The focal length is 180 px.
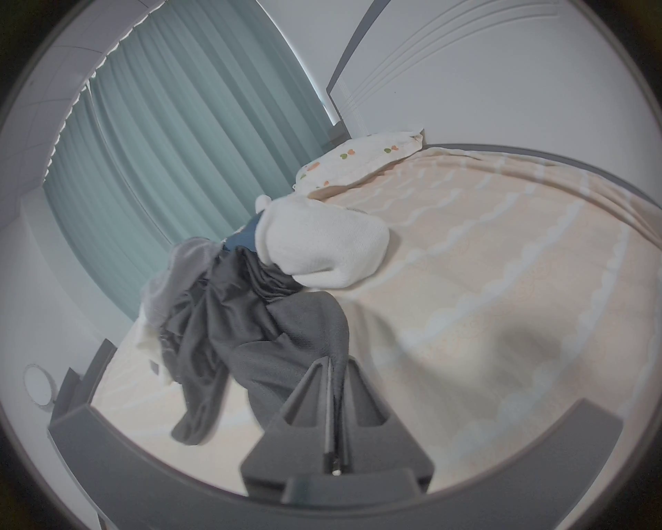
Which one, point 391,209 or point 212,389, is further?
point 391,209

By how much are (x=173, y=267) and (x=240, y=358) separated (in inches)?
7.32

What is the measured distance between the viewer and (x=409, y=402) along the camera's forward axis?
9.1 centimetres

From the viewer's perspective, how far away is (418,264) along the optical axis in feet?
0.568

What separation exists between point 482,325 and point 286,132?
152.6 cm

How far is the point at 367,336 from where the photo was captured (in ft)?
0.472

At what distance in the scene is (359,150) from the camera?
466 millimetres

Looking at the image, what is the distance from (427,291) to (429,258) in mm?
42

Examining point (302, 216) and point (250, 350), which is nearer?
point (250, 350)

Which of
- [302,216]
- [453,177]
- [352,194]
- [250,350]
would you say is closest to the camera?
[250,350]

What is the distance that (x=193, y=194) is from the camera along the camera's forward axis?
3.840 ft

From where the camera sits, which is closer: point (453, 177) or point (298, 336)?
point (298, 336)

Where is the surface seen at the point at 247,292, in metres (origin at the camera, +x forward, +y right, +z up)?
(0.206, -0.101, -0.033)

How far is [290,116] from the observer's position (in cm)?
107.1

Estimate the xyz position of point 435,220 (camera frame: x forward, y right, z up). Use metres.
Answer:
(0.210, 0.138, 0.059)

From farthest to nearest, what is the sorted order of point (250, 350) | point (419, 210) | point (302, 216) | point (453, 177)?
point (453, 177)
point (419, 210)
point (302, 216)
point (250, 350)

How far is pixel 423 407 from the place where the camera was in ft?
0.276

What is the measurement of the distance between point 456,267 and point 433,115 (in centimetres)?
43.7

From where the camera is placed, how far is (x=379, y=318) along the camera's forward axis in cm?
15.1

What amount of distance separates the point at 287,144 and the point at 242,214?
657 mm

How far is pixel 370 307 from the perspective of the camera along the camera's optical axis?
0.540 ft

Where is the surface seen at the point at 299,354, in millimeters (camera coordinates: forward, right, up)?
(134, -25, -71)

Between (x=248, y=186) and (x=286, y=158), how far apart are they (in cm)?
36.3
